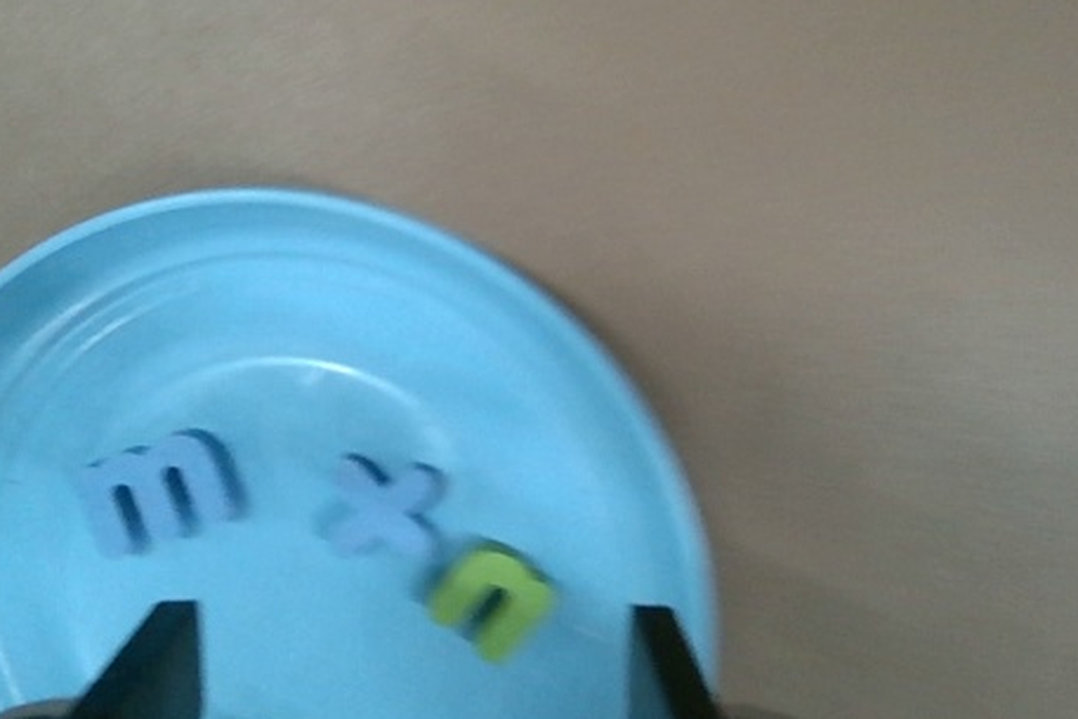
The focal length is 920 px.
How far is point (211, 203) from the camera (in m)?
0.201
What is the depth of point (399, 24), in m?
0.213
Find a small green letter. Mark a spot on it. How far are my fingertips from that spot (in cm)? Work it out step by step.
Where the fingertips would meet: at (412, 671), depth ≈ 16.4 cm
Small green letter: at (491, 588), depth ≈ 22.1 cm
Ahead = object depth − fingertip depth = 22.1 − 16.4 = 5.7 cm
Right of the fingertips ≈ 1.6 cm
Down from the fingertips ≈ 0.1 cm
Straight-line distance = √(ahead² + right² + down²) = √(5.7² + 1.6² + 0.1²) = 5.9 cm
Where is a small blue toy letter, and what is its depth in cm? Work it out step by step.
Pixel: (145, 493)
Edge pixels: (87, 518), (232, 467)
Size in pixels = √((232 − 87)² + (518 − 467)²) = 154 px
Actual size ≈ 3.7 cm
Distance = focal length × actual size ÷ size in pixels = 920 × 3.7 ÷ 154 = 22.1 cm
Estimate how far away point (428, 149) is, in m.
0.216
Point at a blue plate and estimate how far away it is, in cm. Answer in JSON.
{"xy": [338, 399], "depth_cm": 22.0}
